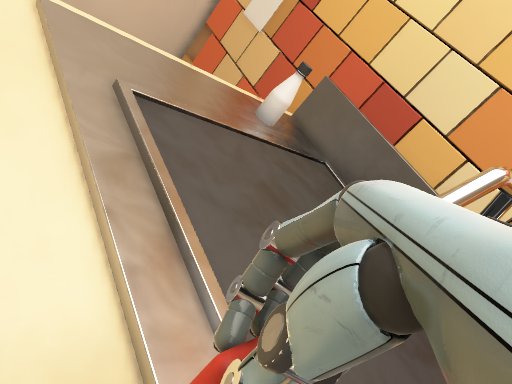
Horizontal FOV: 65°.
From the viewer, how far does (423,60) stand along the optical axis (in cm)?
84.0

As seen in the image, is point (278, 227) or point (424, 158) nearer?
point (278, 227)

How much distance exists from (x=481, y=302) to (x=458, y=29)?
89.2 centimetres

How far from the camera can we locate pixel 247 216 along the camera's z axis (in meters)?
0.446

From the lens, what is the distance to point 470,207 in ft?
2.421

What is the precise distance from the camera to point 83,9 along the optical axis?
48.08 inches

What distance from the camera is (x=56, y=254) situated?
27.6cm

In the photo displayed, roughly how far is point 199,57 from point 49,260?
4.011ft

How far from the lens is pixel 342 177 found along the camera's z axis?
0.808 metres

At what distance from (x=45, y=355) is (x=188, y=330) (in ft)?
0.308

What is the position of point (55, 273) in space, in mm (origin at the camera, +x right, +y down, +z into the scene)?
(-133, 54, 265)

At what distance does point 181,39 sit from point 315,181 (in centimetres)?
99.9

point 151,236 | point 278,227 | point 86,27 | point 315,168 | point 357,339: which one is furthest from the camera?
point 315,168

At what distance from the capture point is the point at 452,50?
818 millimetres

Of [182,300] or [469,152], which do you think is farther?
[469,152]

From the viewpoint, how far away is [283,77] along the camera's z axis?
110.1cm

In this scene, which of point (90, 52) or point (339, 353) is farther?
point (90, 52)

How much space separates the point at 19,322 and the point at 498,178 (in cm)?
47.4

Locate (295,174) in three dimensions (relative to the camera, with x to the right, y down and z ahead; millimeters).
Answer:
(64, -28, 643)

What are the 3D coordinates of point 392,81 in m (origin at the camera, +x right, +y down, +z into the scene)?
(0.302, -0.244, 0.880)

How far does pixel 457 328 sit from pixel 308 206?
515 mm

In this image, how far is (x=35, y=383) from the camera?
0.212 metres

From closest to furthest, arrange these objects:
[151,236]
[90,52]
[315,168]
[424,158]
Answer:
1. [151,236]
2. [90,52]
3. [315,168]
4. [424,158]
